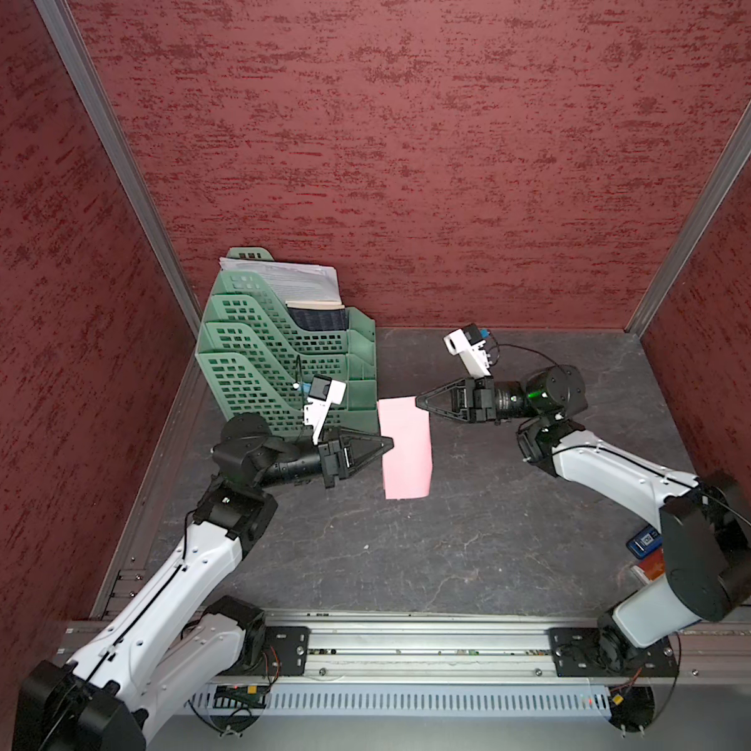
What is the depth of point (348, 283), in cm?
115.2
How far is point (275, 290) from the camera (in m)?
1.005
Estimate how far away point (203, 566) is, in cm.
50.2
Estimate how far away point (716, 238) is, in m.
0.958
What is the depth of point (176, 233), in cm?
103.8
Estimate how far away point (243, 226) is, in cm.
102.5
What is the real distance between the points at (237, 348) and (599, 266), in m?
0.868
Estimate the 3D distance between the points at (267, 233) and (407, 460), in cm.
66.3
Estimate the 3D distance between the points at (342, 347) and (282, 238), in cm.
29.6
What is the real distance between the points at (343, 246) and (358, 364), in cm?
27.9
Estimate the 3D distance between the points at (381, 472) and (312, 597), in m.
0.324
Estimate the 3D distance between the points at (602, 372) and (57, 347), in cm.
115.4
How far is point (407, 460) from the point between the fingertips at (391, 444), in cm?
3.8
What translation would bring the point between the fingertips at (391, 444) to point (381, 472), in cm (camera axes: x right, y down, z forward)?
-1.5, 4.4, 1.2
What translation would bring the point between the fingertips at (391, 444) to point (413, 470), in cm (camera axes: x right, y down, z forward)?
3.2, 4.0, 1.2
